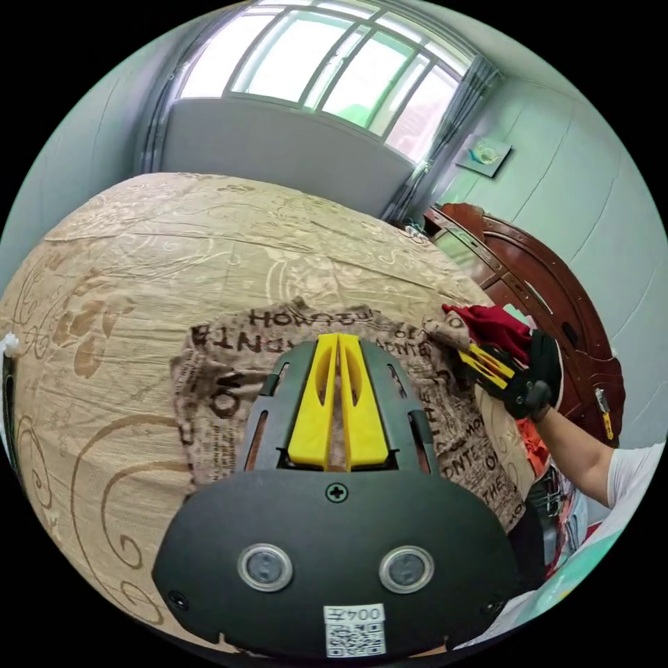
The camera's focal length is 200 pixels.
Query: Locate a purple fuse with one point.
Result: I can't tell, because I don't see any purple fuse.
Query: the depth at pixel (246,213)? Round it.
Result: around 58 cm
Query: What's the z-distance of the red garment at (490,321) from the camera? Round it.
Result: around 57 cm
